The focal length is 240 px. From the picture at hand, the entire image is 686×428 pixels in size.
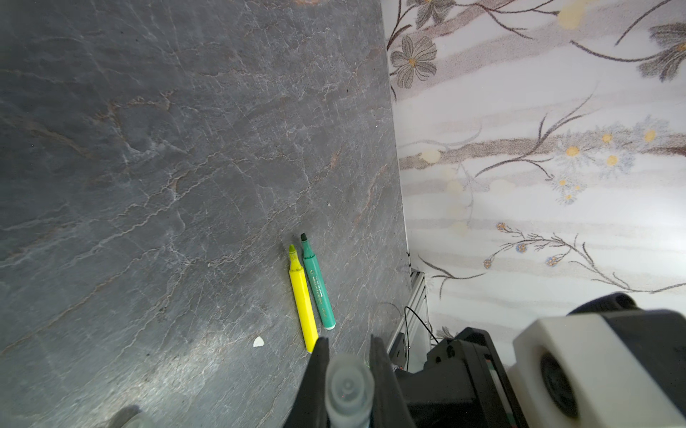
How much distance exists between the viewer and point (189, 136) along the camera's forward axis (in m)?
0.17

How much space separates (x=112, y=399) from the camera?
13.6 cm

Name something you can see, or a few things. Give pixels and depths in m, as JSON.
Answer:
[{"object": "frosted grey pen cap", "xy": [348, 385], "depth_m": 0.068}, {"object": "uncapped yellow highlighter", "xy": [302, 300], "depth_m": 0.253}]

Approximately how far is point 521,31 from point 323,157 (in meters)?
0.46

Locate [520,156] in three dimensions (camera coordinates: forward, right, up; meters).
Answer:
(0.505, 0.357, 0.108)

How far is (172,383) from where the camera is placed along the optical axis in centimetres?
16.1

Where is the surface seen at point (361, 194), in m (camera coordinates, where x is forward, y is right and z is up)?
(0.391, 0.017, 0.025)

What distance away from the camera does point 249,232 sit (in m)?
0.21

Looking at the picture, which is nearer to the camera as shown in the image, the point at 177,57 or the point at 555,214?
the point at 177,57

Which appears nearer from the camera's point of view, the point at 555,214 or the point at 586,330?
the point at 586,330

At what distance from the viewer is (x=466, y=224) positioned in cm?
60.2

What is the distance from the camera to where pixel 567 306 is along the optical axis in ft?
1.81

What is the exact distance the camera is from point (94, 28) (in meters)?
0.13

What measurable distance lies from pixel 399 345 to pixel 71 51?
56.8 cm

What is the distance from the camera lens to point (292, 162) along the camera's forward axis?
0.26 metres

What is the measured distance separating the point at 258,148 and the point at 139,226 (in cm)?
10.7

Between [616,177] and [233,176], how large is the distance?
2.107 feet

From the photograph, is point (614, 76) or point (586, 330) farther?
point (614, 76)
